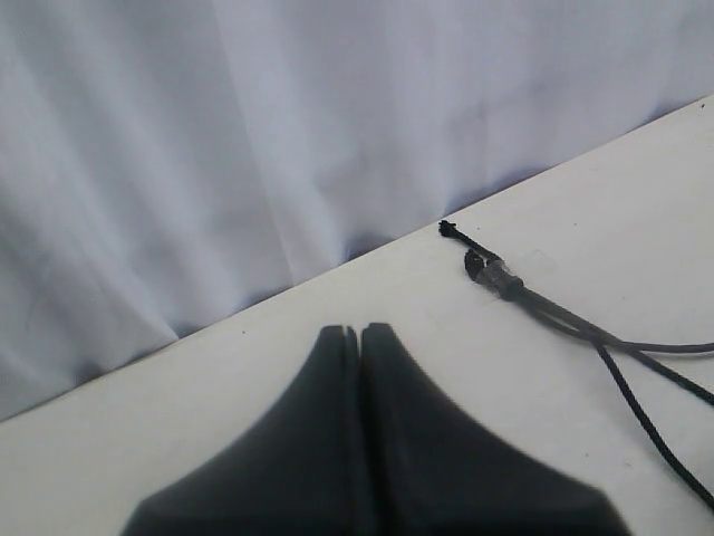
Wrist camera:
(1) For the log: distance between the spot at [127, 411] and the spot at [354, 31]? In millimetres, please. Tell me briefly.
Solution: roughly 398 millimetres
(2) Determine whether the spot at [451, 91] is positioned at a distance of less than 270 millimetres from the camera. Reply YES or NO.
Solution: NO
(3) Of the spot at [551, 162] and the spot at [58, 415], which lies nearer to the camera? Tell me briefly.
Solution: The spot at [58, 415] is the nearer one.
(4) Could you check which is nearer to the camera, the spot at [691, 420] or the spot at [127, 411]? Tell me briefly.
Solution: It's the spot at [691, 420].
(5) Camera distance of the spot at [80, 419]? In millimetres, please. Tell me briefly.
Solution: Depth: 518 millimetres.
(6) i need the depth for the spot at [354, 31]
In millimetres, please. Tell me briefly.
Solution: The spot at [354, 31] sits about 461 millimetres away.
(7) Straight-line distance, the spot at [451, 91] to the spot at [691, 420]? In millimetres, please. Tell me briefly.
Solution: About 349 millimetres, straight-line.
